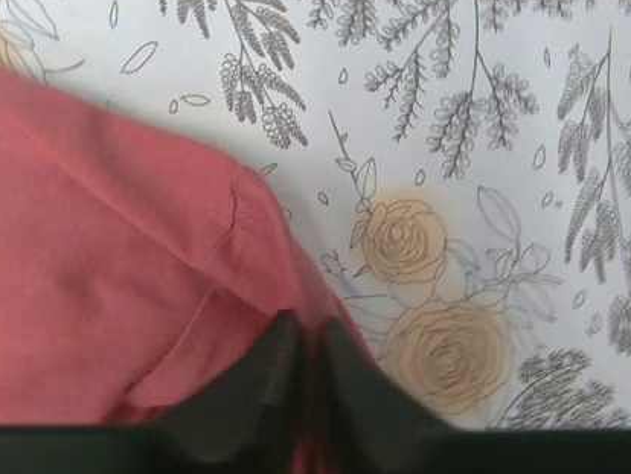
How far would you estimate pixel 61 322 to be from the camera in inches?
5.94

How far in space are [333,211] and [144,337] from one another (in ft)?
0.22

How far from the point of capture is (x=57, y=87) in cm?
17.2

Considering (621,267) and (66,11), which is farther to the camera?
(621,267)

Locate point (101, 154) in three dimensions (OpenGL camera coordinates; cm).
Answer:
(-5.6, 2.1, -15.5)

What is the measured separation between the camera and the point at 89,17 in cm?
16.9

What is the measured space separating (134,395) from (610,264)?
0.15 meters

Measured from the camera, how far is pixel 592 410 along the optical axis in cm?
19.7

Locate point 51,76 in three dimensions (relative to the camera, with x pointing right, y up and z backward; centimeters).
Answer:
(-7.6, 4.6, -17.1)

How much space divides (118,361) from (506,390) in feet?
0.40

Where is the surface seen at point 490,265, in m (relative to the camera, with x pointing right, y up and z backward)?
(0.054, -0.009, -0.187)

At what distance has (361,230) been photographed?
0.18 meters

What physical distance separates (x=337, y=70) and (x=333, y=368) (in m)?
0.10

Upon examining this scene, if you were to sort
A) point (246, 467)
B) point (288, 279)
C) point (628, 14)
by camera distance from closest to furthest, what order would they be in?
point (246, 467)
point (288, 279)
point (628, 14)

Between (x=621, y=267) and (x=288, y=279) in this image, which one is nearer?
(x=288, y=279)

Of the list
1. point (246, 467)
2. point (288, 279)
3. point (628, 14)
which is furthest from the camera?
point (628, 14)

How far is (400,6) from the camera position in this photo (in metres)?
0.17

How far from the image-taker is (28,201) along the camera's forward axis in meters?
0.15

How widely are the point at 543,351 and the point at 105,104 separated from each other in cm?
15.5

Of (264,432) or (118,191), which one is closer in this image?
(264,432)

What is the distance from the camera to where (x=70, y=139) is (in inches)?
6.06

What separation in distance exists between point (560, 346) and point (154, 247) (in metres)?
0.13

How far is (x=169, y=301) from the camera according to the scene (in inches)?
6.03
